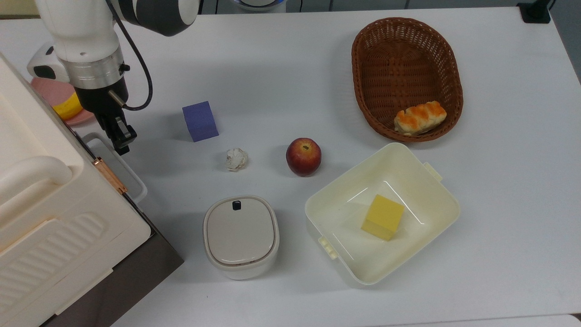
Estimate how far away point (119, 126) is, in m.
0.66
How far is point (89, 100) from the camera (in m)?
0.61
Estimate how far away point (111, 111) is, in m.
0.64
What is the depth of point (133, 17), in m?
0.57
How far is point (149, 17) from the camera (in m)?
0.56
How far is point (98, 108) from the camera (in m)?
0.62
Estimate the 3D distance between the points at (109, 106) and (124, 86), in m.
0.04
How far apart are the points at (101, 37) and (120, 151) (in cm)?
25.0
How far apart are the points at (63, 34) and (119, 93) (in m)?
0.13
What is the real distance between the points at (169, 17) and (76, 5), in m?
0.11
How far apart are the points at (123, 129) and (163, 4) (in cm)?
22.2
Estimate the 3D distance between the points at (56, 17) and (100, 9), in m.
0.05
